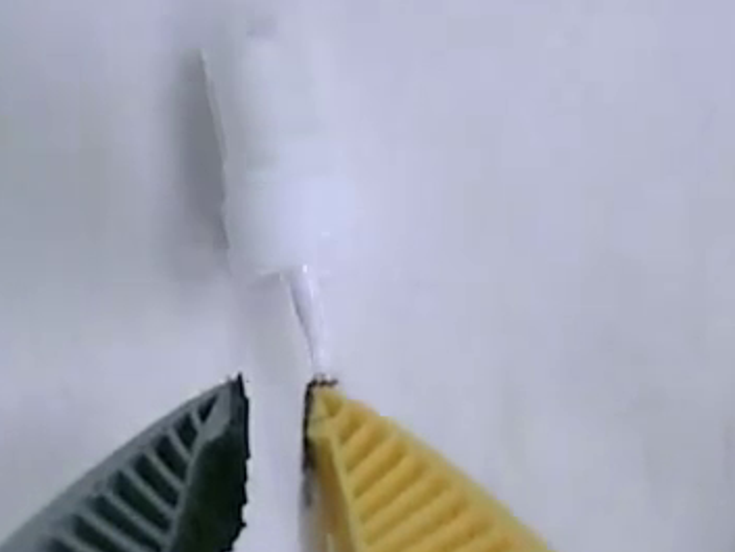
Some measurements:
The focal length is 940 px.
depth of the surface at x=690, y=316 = 18.0 cm.
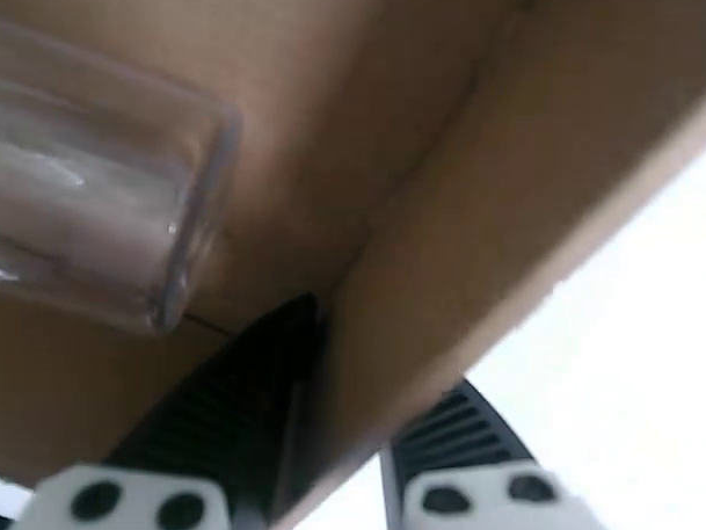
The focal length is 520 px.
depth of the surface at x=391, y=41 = 10.3 cm.
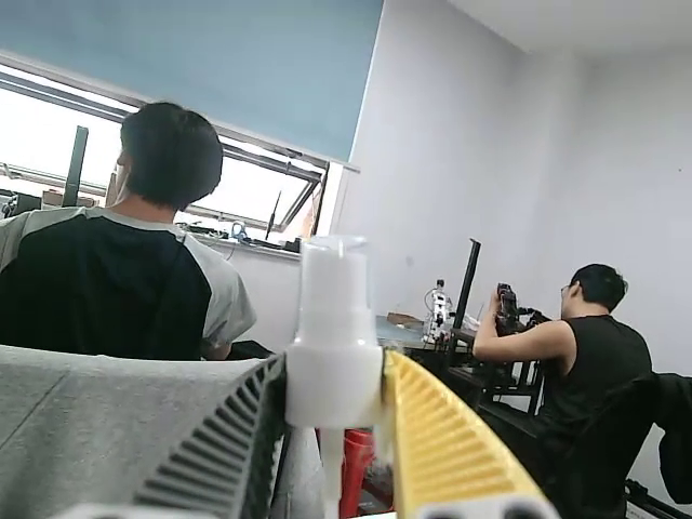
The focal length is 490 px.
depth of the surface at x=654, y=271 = 281.0 cm.
